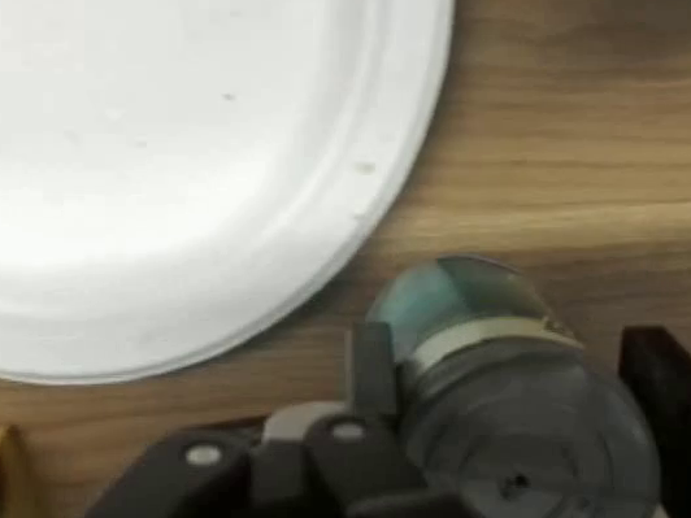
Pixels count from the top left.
Given the grey lid at pixel (529,470) and the point at (16,405), return the one farther from the camera.
the point at (16,405)

Is it the case that the point at (48,22) lies farther from the camera than the point at (498,375)? True or false?
true

I want to know how far the point at (418,259) is from the camera.
27.3 centimeters

How far into the scene is the point at (503,345), counting from the camera?
14.9 centimeters

The point at (50,438) closer than 20 centimeters to the lens? True or false?
false

Range to the point at (469,283)?
18.4 centimeters

dist the point at (498,375) to the grey lid at pixel (529,470)?
1.5 centimeters

